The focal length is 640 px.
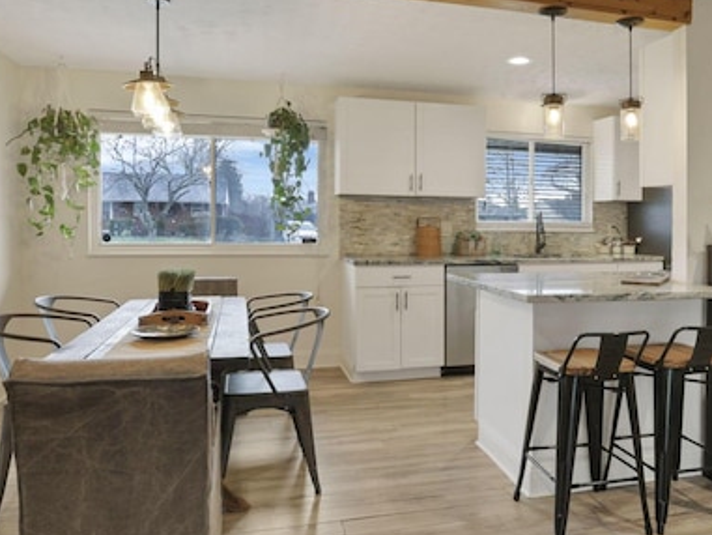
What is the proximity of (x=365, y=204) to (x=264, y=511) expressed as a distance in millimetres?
2972

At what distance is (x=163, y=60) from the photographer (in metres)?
4.47

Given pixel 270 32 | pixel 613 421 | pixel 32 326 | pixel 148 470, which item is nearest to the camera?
pixel 148 470

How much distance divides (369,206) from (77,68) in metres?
2.34

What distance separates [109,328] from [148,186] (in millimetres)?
2442

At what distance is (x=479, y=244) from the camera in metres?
5.32

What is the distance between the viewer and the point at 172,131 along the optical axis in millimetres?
3283

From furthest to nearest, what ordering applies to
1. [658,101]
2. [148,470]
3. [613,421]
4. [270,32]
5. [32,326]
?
[32,326]
[270,32]
[658,101]
[613,421]
[148,470]

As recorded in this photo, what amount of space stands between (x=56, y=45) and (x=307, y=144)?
169 cm

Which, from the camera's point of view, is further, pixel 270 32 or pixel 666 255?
pixel 666 255

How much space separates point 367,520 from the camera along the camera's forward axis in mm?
2602

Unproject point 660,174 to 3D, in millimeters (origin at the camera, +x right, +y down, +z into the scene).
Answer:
(1553, -471, 3092)

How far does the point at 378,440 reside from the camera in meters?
3.53

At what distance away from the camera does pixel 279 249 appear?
5.16 metres

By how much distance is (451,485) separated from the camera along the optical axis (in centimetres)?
290

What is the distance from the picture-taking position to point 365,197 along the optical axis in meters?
5.23

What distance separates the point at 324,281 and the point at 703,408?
120 inches

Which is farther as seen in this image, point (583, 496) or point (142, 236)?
point (142, 236)

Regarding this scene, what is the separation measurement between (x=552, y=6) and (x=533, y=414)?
177cm

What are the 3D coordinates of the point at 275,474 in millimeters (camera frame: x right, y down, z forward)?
(-365, 969, 3115)

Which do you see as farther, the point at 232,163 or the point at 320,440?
the point at 232,163

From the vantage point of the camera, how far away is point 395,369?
479cm

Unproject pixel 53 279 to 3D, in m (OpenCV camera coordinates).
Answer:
(-2.18, 0.08, 4.94)
